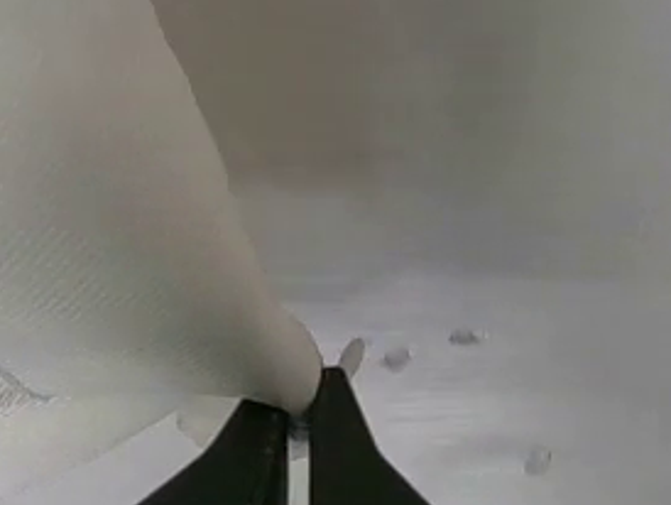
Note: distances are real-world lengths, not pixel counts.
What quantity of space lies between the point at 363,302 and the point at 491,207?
0.115 feet

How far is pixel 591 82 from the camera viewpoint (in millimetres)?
143

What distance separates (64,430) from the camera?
0.700 ft

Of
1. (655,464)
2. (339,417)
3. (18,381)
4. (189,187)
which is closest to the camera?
(339,417)

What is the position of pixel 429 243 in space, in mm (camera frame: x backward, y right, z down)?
(-172, 17, -1)

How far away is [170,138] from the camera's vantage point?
0.139m

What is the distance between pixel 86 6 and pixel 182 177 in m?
0.028

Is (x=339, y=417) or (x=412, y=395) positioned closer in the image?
(x=339, y=417)

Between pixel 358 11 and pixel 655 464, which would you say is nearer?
pixel 358 11

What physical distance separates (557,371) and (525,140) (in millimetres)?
65

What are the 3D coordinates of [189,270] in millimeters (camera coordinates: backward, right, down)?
(-147, -22, 3)

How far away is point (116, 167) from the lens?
0.138 metres

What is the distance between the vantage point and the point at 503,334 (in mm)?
191

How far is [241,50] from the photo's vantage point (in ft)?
0.469

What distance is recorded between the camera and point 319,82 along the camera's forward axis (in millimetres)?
146

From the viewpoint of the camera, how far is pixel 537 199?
0.162 meters

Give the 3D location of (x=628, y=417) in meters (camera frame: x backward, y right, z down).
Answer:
(-0.211, 0.065, 0.037)

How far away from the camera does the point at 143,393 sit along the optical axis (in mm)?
183

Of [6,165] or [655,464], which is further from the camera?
[655,464]

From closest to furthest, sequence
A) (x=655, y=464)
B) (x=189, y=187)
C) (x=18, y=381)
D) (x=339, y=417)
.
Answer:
1. (x=339, y=417)
2. (x=189, y=187)
3. (x=18, y=381)
4. (x=655, y=464)

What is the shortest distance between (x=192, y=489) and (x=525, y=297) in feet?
0.331

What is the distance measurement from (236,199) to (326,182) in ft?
0.054
